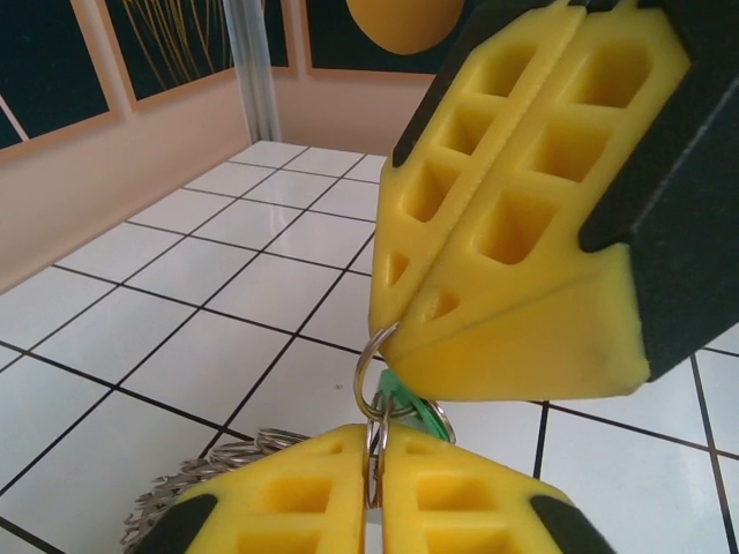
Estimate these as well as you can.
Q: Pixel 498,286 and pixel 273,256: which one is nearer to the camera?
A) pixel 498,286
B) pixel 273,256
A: A)
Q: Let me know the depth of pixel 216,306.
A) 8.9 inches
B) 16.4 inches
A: B)
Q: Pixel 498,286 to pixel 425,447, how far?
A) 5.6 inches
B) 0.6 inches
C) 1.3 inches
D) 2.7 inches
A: C)
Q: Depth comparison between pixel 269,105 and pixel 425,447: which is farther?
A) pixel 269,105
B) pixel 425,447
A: A)
